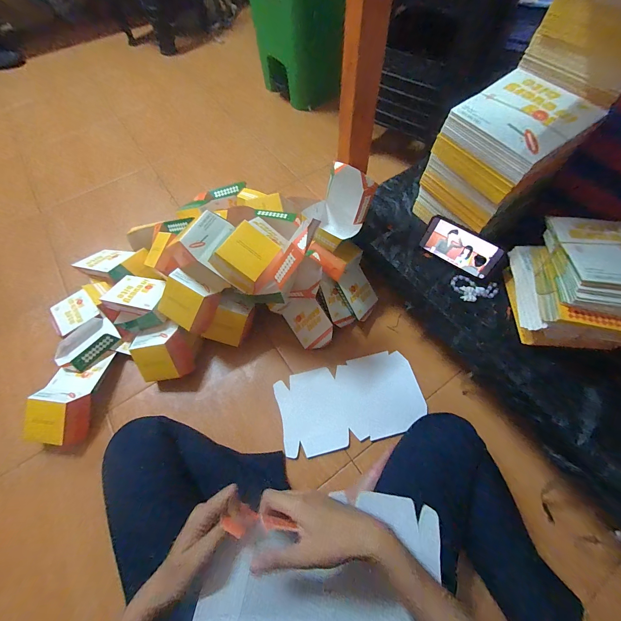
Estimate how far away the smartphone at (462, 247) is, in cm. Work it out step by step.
Edges: (426, 228), (496, 266)
Actual size across the view ~ 17.1 cm
Size in the image = sqrt((496 - 426)**2 + (266 - 228)**2) = 80 px
Focal length ~ 290 px
Distance from the camera = focal length * actual size / size in the image = 290 * 17.1 / 80 = 62.0 cm
